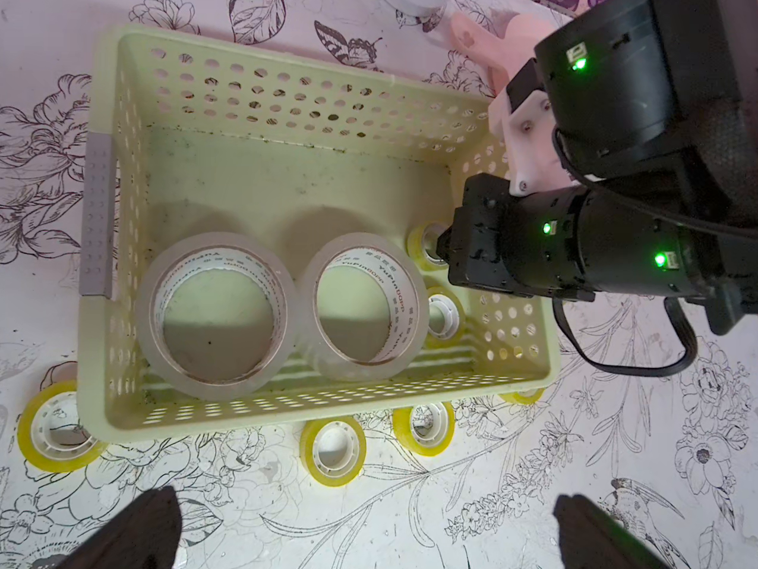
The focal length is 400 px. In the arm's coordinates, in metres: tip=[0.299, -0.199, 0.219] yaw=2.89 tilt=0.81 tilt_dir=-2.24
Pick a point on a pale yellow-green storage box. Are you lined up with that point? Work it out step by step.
Pale yellow-green storage box: pixel (284, 150)
Spot straight below the gripper: (252, 438)
Offset right in the picture ≈ 0.011 m
Offset up in the picture ≈ 0.213 m
Picture right, in the arm's axes = (cos(yaw), sin(yaw)) = (cos(2.89), sin(2.89)) = (-0.969, 0.249)
Picture up, in the arm's axes = (-sin(yaw), cos(yaw)) = (-0.249, -0.969)
Move = offset right × picture right + offset up × picture up = 0.011 × (-0.969, 0.249) + 0.213 × (-0.249, -0.969) = (-0.064, -0.204) m
New position = tip + move = (0.299, -0.199) + (-0.064, -0.204) = (0.235, -0.403) m
Distance to move = √((-0.064)² + (-0.204)²) = 0.214 m
Lined up (within 0.02 m)? 0.214 ≥ 0.02, so no
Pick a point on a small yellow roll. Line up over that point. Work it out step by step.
Small yellow roll: pixel (427, 439)
Spot straight below the gripper: (252, 438)
Offset right in the picture ≈ 0.135 m
Offset up in the picture ≈ -0.006 m
Picture right, in the arm's axes = (cos(yaw), sin(yaw)) = (cos(2.89), sin(2.89)) = (-0.969, 0.249)
Picture up, in the arm's axes = (-sin(yaw), cos(yaw)) = (-0.249, -0.969)
Move = offset right × picture right + offset up × picture up = 0.135 × (-0.969, 0.249) + (-0.006) × (-0.249, -0.969) = (-0.129, 0.039) m
New position = tip + move = (0.299, -0.199) + (-0.129, 0.039) = (0.170, -0.160) m
Distance to move = √((-0.129)² + 0.039²) = 0.135 m
Lined up to begin with (within 0.02 m)? 0.135 ≥ 0.02, so no
